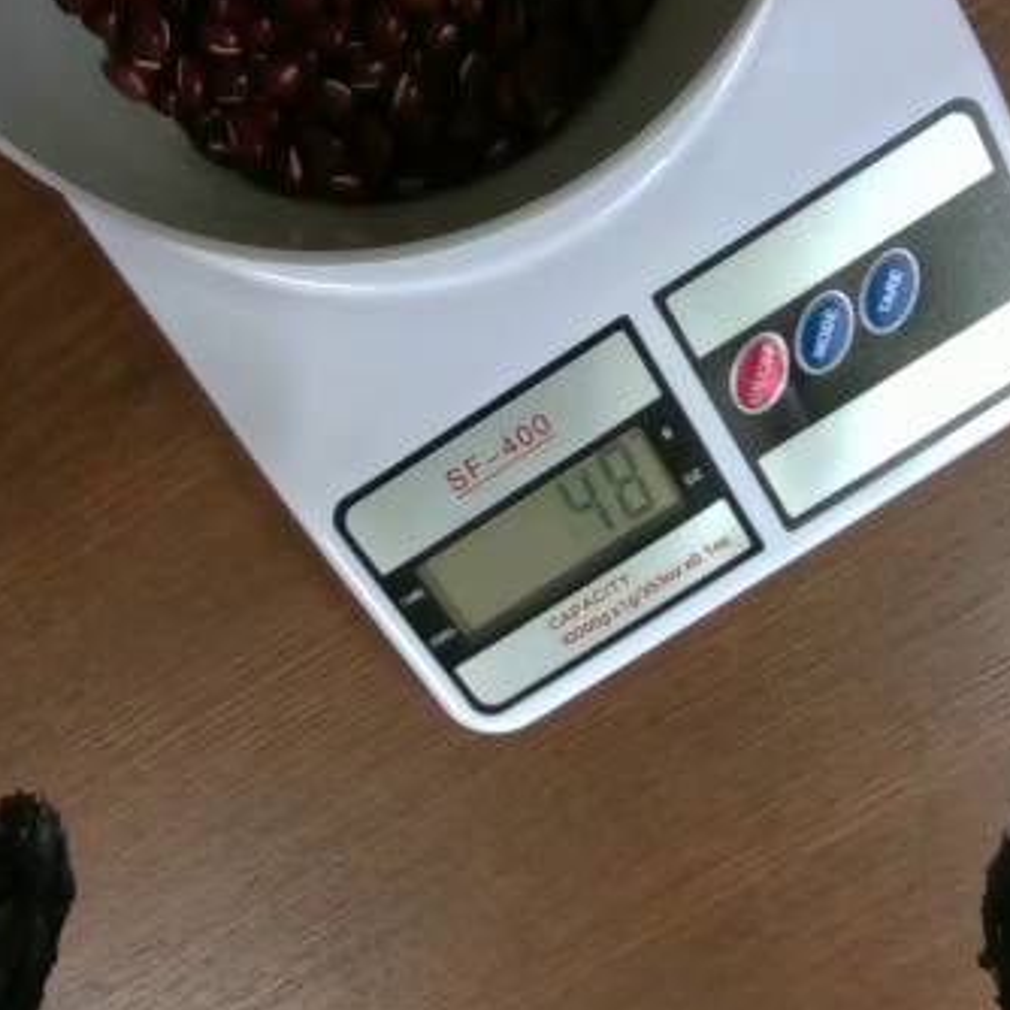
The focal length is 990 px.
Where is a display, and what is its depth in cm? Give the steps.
Location: (609, 500)
Edge pixels: (443, 604), (662, 463)
Apparent size = √((662 - 443)² + (604 - 463)²) = 260 px
True size ≈ 5.2 cm
Distance from the camera = focal length × true size / apparent size = 990 × 5.2 / 260 = 19.8 cm
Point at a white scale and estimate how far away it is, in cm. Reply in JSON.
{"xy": [576, 409], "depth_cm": 18.9}
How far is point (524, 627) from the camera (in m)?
0.201
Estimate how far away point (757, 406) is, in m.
0.192
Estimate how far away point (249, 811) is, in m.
0.225
